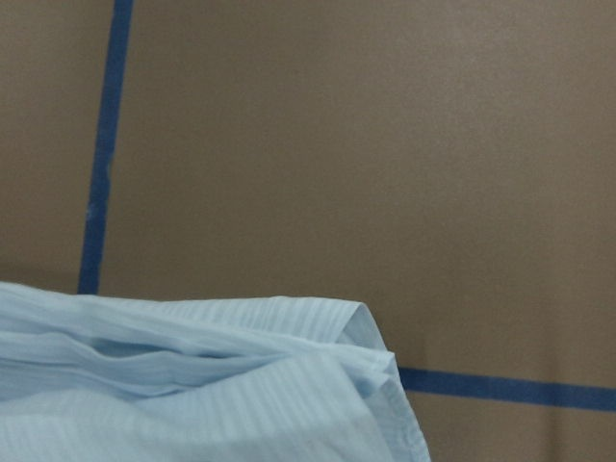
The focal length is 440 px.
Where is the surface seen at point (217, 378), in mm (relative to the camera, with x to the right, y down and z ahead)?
(-39, 62, 186)

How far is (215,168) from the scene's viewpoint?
21.0 centimetres

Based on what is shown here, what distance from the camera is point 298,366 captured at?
0.568 ft

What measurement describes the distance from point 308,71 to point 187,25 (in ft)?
0.214

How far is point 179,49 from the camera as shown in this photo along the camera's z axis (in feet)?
0.716

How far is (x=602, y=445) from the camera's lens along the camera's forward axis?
187 millimetres

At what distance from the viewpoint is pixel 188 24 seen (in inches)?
8.66

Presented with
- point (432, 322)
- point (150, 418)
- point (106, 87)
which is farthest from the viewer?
point (106, 87)

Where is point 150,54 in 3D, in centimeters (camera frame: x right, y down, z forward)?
(-7.8, -8.6, 21.9)

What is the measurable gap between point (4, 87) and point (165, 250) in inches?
4.51

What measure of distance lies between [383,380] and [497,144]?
0.118m

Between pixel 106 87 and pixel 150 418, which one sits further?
pixel 106 87

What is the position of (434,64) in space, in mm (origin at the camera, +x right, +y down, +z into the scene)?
(60, -79, 212)

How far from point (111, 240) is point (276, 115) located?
9.7cm

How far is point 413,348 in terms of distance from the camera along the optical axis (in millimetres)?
196

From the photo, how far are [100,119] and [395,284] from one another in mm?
160

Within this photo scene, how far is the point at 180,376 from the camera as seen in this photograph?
0.186 m

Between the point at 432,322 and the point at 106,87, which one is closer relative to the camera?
the point at 432,322

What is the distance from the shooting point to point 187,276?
0.204 m

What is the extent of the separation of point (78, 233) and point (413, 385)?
0.549ft

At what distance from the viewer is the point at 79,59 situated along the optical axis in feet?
0.714

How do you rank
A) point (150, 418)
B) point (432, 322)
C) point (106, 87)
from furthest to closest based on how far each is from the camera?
point (106, 87), point (432, 322), point (150, 418)

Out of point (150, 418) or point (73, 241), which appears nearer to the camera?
point (150, 418)
